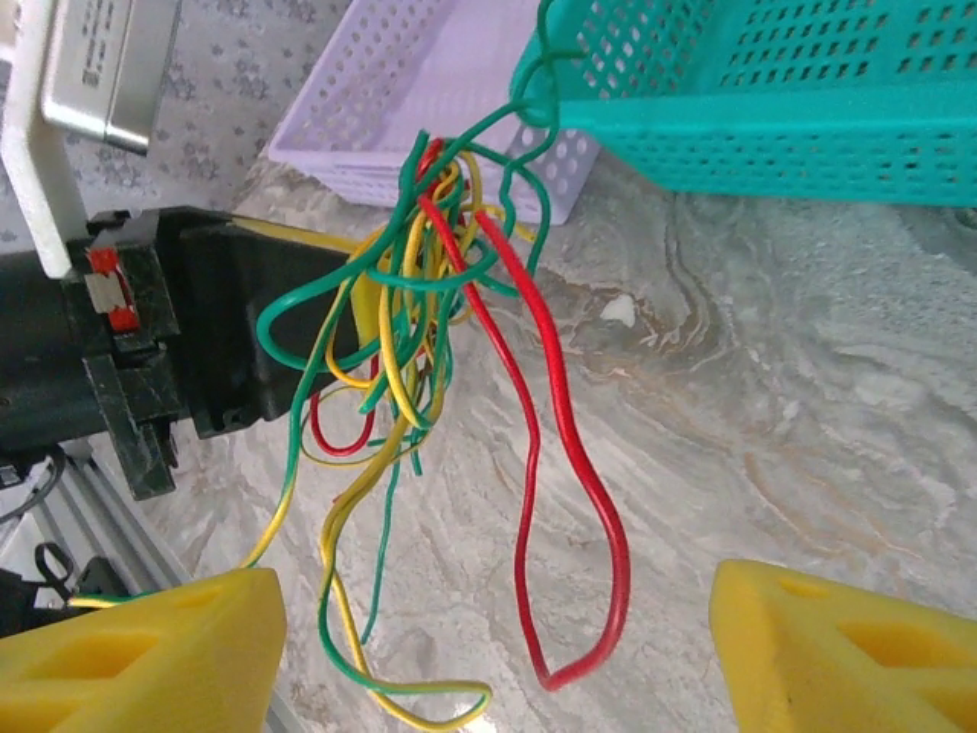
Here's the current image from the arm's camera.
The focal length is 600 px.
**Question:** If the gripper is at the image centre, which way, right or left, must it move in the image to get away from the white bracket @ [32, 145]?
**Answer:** Right

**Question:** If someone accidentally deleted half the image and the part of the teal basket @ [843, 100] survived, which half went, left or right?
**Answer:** Left

